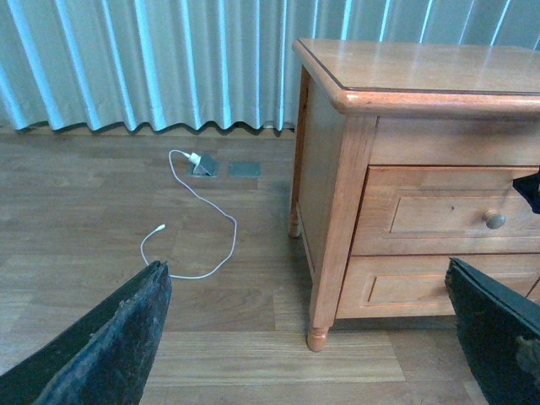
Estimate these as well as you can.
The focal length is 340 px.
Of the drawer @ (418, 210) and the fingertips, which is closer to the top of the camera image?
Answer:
The drawer @ (418, 210).
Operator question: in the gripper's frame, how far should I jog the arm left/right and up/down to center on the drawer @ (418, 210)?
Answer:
Right 0.196 meters; down 0.165 meters.
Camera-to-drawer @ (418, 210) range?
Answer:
0.460 meters.
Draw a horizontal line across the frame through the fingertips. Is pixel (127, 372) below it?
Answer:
Yes.
